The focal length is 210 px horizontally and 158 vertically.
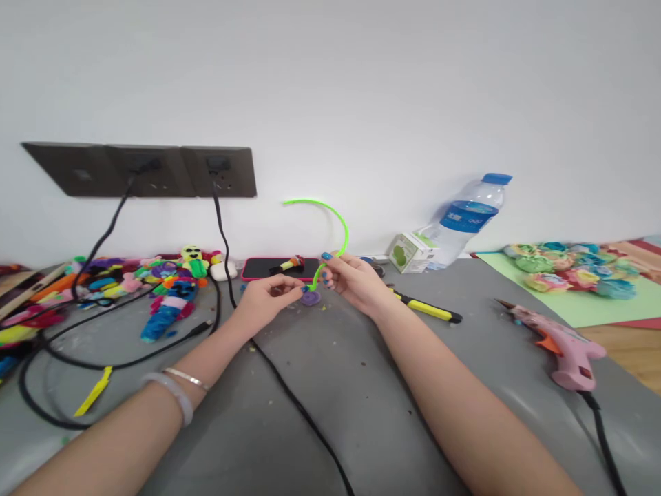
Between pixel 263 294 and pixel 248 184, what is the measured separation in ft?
0.660

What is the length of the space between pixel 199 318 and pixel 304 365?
0.172 metres

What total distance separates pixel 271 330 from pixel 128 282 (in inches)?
9.77

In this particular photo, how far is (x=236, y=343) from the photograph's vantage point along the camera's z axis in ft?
0.778

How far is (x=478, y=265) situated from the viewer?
20.03 inches

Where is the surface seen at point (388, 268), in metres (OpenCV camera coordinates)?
(0.110, 0.055, 0.445)

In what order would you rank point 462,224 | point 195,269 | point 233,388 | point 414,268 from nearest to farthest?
point 233,388 → point 195,269 → point 462,224 → point 414,268

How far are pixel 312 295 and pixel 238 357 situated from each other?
0.499 ft

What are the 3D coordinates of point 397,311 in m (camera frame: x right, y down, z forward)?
(0.075, 0.098, 0.262)

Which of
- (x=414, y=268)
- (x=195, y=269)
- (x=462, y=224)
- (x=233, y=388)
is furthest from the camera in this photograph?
(x=414, y=268)

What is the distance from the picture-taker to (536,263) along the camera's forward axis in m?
0.485

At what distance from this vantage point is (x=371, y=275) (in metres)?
0.284

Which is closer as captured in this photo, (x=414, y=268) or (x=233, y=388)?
(x=233, y=388)

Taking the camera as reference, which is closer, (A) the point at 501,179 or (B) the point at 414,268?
(A) the point at 501,179

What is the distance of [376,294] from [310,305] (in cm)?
12.1

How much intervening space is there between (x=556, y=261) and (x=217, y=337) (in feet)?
2.104

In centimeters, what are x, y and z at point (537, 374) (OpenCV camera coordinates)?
(25.3, 21.0, 30.7)

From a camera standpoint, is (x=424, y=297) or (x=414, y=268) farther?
(x=414, y=268)

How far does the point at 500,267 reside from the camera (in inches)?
19.95

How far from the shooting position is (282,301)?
0.906ft

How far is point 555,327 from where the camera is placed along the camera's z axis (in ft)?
1.146

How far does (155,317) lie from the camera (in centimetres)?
26.2

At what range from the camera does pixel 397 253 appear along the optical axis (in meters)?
0.447
